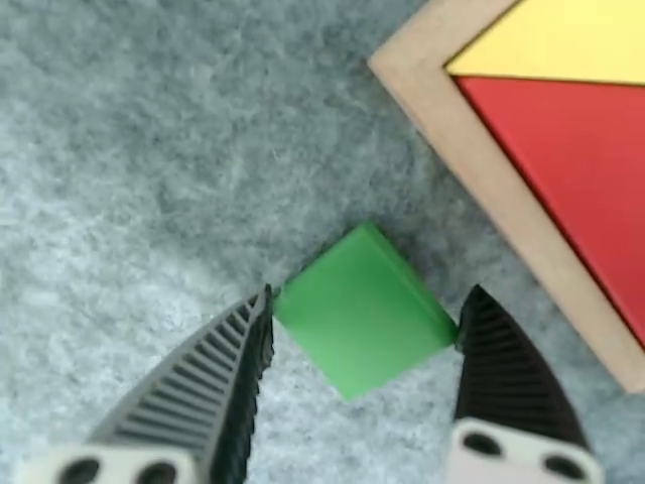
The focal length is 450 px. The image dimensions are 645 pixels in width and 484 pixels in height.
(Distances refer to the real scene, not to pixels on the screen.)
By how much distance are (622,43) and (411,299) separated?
69 mm

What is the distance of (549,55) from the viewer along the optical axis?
0.090 m

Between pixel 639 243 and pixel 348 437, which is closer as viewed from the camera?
pixel 639 243

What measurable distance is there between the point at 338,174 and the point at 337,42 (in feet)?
0.096

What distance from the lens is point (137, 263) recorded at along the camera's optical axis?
0.395 ft

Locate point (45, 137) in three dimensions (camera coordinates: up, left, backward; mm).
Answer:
(24, 64, -106)

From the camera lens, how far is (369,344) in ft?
0.392

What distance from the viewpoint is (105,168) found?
109mm

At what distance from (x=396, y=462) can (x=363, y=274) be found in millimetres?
84

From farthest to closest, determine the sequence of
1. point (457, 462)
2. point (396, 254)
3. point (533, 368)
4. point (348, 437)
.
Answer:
point (348, 437) > point (396, 254) > point (533, 368) > point (457, 462)

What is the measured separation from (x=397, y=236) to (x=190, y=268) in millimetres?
55

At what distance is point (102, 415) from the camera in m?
0.144

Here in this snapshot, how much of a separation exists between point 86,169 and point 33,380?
0.237 ft

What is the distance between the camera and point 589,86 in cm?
9.3

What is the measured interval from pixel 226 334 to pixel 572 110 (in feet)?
0.292

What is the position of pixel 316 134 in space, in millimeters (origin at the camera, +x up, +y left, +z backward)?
(25, 1, -106)

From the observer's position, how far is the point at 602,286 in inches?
4.62

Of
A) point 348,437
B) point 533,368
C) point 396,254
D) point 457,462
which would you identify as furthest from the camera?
point 348,437

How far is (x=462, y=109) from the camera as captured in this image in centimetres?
9.5

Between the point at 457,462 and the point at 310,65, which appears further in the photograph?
the point at 310,65

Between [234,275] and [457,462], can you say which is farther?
[234,275]

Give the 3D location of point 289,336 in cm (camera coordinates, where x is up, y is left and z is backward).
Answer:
(-2.7, 0.9, -13.2)

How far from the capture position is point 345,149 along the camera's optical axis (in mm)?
108
